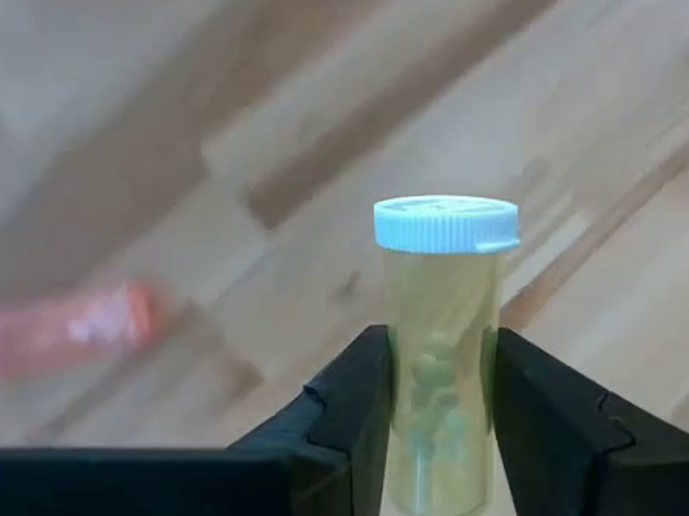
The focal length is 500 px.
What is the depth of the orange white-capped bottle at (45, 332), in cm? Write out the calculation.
Real size ≈ 2.8 cm
Opposite edges: (41, 301), (50, 371)
Apparent size = sqrt((50 - 41)^2 + (371 - 301)^2) = 71 px
Distance = focal length * real size / apparent size = 500 * 2.8 / 71 = 19.7 cm
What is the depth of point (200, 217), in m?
0.204
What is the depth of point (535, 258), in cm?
22.7
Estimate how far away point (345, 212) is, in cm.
21.3
